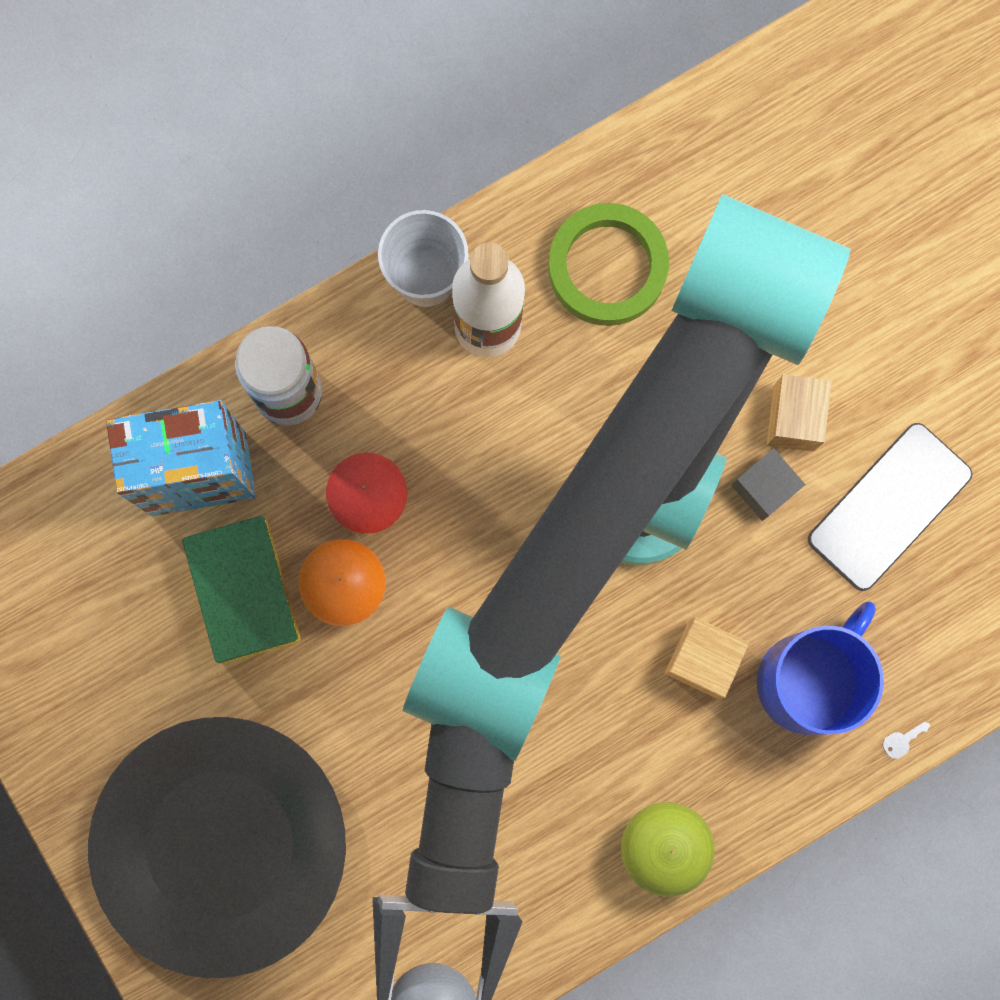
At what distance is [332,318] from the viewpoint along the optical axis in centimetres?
171.2

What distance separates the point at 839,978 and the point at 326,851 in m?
1.143

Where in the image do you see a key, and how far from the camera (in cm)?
[902,741], 166.9 cm

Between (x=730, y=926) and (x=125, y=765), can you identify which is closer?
(x=125, y=765)

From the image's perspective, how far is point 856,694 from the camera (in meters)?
1.661

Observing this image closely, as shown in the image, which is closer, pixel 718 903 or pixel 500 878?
pixel 500 878

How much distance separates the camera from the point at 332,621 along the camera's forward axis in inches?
64.23

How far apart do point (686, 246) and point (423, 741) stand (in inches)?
19.76

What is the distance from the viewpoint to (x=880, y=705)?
5.496 ft

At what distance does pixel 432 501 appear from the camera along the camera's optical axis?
1.693 metres

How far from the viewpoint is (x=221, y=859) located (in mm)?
1649

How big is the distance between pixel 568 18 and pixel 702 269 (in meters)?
1.614

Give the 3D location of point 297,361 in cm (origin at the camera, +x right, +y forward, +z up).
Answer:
(-16.5, 155.6, 11.3)

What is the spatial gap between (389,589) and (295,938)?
1.016 feet

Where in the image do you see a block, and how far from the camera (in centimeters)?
(707, 658), 162.7 centimeters

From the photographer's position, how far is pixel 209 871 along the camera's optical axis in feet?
5.404

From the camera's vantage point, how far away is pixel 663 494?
1275mm

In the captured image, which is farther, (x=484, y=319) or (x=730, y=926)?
(x=730, y=926)

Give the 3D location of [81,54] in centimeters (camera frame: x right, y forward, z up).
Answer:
(-59.1, 269.6, 62.9)
